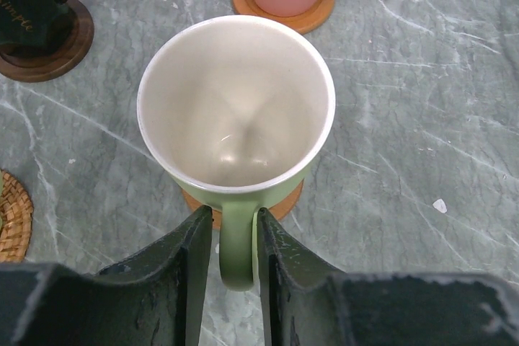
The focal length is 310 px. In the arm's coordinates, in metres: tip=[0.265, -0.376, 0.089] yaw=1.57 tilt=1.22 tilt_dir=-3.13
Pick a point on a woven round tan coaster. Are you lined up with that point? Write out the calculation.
Woven round tan coaster: pixel (14, 205)
Where the gripper would land if it went straight down: (233, 211)
Error right in the image ≈ -0.162 m
Error up in the image ≈ 0.017 m
Image right, in the arm's axes = (cos(yaw), sin(yaw)) = (cos(1.57), sin(1.57)) = (0.001, 1.000)
Image up, in the arm's axes = (-sin(yaw), cos(yaw)) = (-1.000, 0.001)
Move = error right × image right + error up × image up = -0.162 × (0.001, 1.000) + 0.017 × (-1.000, 0.001) = (-0.017, -0.162) m
Goal = tip + move = (0.265, -0.376) + (-0.017, -0.162) = (0.248, -0.538) m
Distance to move = √((-0.017)² + (-0.162)²) = 0.163 m
Lined up (within 0.02 m)? 0.163 ≥ 0.02, so no
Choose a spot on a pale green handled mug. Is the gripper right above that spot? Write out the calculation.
Pale green handled mug: pixel (235, 96)
Where the gripper would land if it went straight down: (233, 211)
Error right in the image ≈ 0.000 m
Error up in the image ≈ 0.064 m
Image right, in the arm's axes = (cos(yaw), sin(yaw)) = (cos(1.57), sin(1.57)) = (0.001, 1.000)
Image up, in the arm's axes = (-sin(yaw), cos(yaw)) = (-1.000, 0.001)
Move = error right × image right + error up × image up = 0.000 × (0.001, 1.000) + 0.064 × (-1.000, 0.001) = (-0.064, 0.000) m
Goal = tip + move = (0.265, -0.376) + (-0.064, 0.000) = (0.201, -0.376) m
Distance to move = √((-0.064)² + 0.000²) = 0.064 m
Lined up (within 0.02 m)? 0.064 ≥ 0.02, so no
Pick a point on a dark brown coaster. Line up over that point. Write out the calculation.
Dark brown coaster: pixel (40, 68)
Where the gripper would land if it went straight down: (233, 211)
Error right in the image ≈ -0.164 m
Error up in the image ≈ 0.129 m
Image right, in the arm's axes = (cos(yaw), sin(yaw)) = (cos(1.57), sin(1.57)) = (0.001, 1.000)
Image up, in the arm's axes = (-sin(yaw), cos(yaw)) = (-1.000, 0.001)
Move = error right × image right + error up × image up = -0.164 × (0.001, 1.000) + 0.129 × (-1.000, 0.001) = (-0.129, -0.164) m
Goal = tip + move = (0.265, -0.376) + (-0.129, -0.164) = (0.136, -0.540) m
Distance to move = √((-0.129)² + (-0.164)²) = 0.209 m
Lined up before moving (within 0.02 m)? 0.209 ≥ 0.02, so no
